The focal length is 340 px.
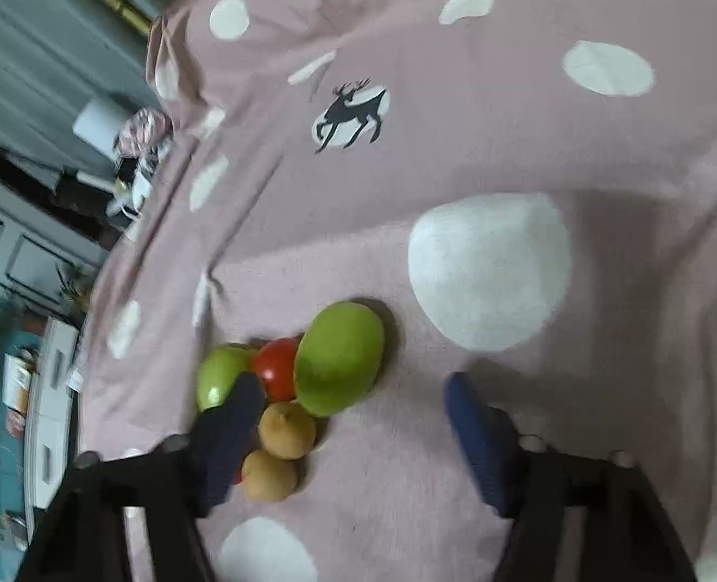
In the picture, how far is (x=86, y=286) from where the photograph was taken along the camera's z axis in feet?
5.602

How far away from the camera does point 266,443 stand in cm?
13.8

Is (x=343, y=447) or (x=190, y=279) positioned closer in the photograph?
(x=343, y=447)

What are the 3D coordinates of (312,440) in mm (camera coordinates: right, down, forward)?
(-21, 69, 142)

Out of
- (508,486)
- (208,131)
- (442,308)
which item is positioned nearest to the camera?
(508,486)

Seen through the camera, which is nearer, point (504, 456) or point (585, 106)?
point (504, 456)

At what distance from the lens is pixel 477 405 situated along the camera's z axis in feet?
0.298

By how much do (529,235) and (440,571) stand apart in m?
0.136

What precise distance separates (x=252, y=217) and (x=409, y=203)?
0.118m

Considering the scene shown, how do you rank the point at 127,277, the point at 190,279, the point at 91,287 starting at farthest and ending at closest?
1. the point at 91,287
2. the point at 127,277
3. the point at 190,279

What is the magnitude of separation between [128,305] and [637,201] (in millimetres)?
459

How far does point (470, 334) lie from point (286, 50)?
0.437m

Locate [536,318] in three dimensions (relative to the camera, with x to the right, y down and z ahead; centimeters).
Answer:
(7.0, 1.1, 11.8)

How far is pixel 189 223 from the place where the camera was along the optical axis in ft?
1.017

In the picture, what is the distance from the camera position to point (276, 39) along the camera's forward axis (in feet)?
1.131

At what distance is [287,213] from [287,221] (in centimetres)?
1.2

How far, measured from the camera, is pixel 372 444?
134 mm

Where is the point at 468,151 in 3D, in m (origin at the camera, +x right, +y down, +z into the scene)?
(0.060, -0.077, 0.165)

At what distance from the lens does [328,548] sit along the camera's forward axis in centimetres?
12.0

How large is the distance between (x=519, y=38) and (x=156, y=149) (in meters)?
0.630

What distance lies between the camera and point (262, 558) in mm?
130

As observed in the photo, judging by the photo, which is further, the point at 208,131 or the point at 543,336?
the point at 208,131

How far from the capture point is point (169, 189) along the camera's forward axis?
1.231 feet
